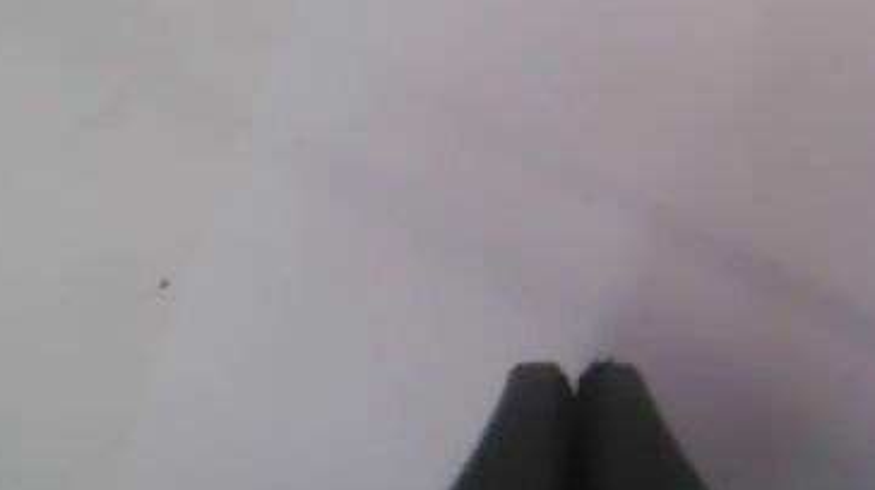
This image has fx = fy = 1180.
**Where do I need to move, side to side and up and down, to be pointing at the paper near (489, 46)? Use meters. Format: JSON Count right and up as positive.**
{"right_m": -0.011, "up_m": 0.027}

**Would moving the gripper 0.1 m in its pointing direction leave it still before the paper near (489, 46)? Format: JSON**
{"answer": false}

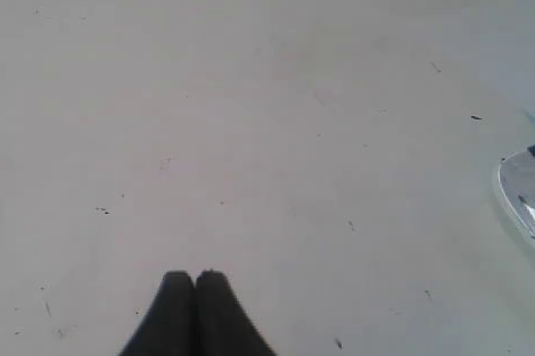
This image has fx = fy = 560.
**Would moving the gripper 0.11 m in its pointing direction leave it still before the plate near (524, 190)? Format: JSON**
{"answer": true}

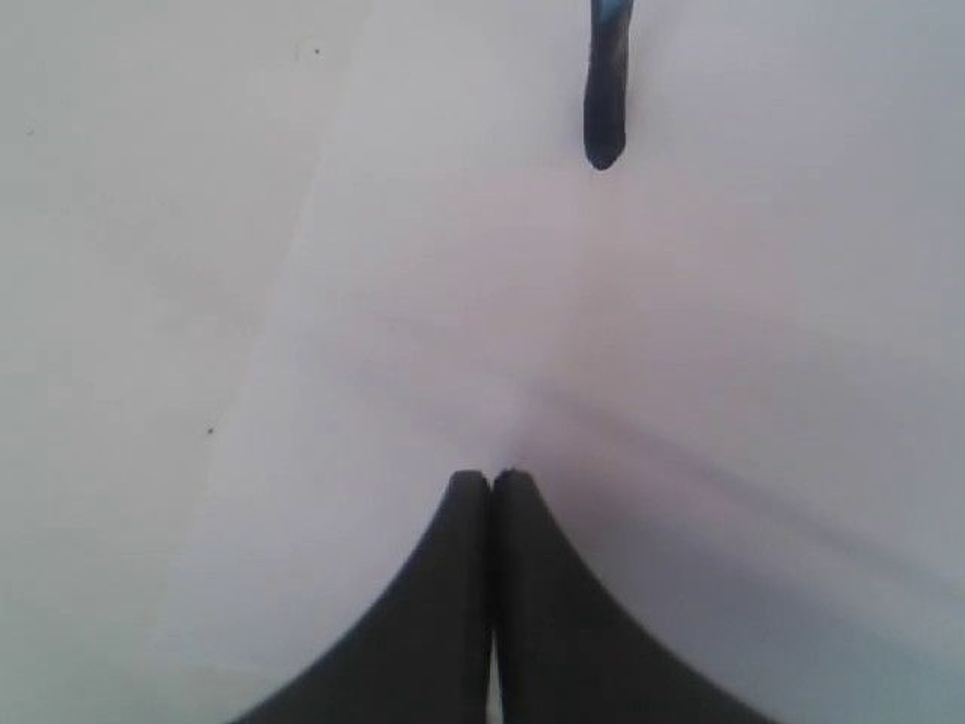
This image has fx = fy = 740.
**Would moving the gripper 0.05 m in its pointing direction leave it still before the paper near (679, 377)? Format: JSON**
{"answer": false}

